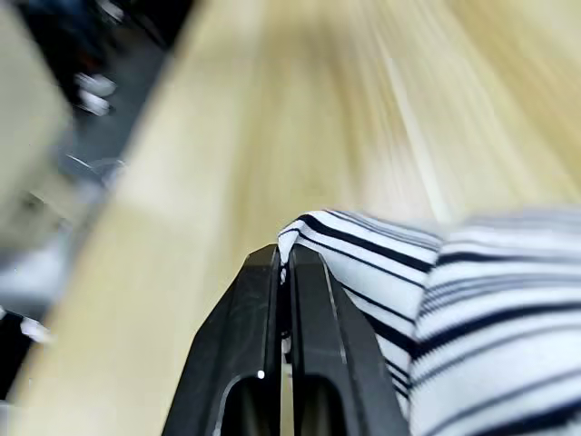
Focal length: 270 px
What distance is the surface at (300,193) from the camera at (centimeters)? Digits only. 19.4
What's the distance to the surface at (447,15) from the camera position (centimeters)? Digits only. 28.3
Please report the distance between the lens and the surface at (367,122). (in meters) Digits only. 0.223
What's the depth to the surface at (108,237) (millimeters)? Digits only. 206
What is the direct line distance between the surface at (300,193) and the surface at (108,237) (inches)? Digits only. 5.8
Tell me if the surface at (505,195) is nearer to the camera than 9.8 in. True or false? true
